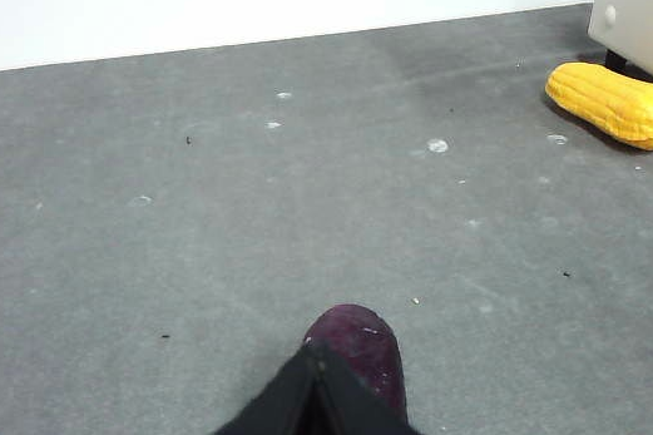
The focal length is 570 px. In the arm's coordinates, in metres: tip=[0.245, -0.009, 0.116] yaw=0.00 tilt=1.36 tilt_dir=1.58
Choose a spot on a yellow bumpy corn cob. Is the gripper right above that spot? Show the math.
Yellow bumpy corn cob: at (643, 114)
Going straight down, the gripper lands: below the picture
Gap right in the picture ≈ 0.224 m
Gap up in the picture ≈ 0.294 m
Picture right, in the arm's axes = (cos(yaw), sin(yaw)) = (cos(0.00), sin(0.00)) = (1.000, 0.000)
Picture up, in the arm's axes = (-sin(yaw), cos(yaw)) = (0.000, 1.000)
Move = gap right × picture right + gap up × picture up = 0.224 × (1.000, 0.000) + 0.294 × (0.000, 1.000) = (0.224, 0.294) m
Goal = tip + move = (0.245, -0.009) + (0.224, 0.294) = (0.469, 0.285) m
Length of the move = √(0.224² + 0.294²) = 0.370 m
Lined up (within 0.02 m)? 0.370 ≥ 0.02, so no
